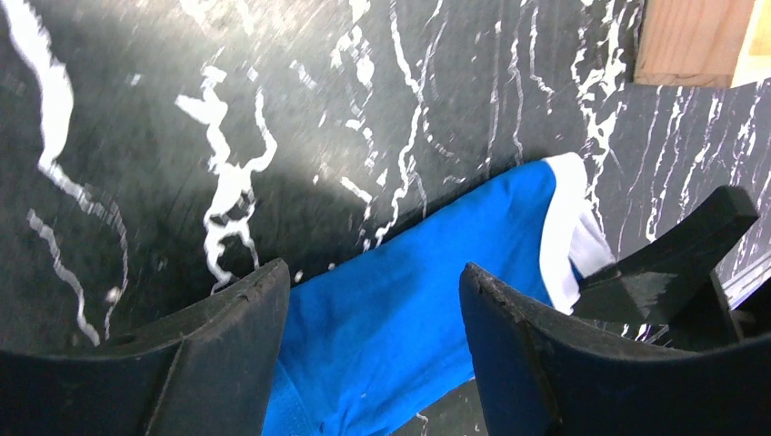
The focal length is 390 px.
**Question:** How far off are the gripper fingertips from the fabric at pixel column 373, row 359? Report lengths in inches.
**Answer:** 1.9 in

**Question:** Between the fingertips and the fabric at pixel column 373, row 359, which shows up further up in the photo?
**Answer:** the fingertips

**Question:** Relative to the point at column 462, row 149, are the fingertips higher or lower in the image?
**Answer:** lower

